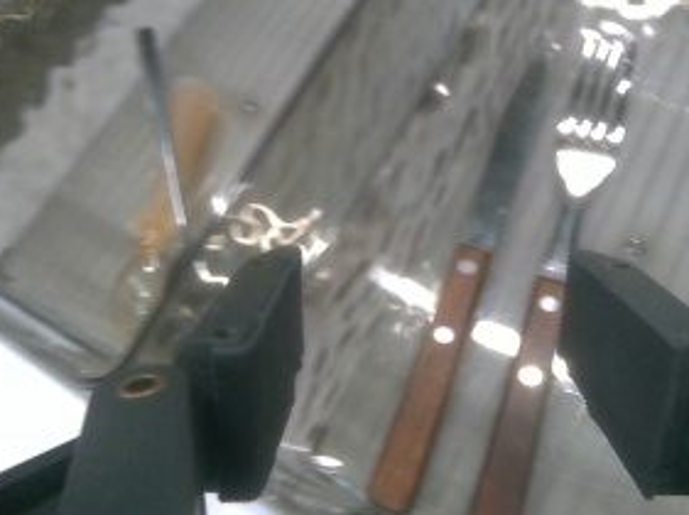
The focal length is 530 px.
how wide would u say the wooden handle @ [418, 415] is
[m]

0.014 m.

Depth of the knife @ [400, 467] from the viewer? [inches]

7.4 in.

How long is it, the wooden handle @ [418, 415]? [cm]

10.2 cm.

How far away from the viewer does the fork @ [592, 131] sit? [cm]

22.8 cm.

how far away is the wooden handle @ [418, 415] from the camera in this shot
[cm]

19.4 cm.

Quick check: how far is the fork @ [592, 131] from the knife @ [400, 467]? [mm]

158 mm.

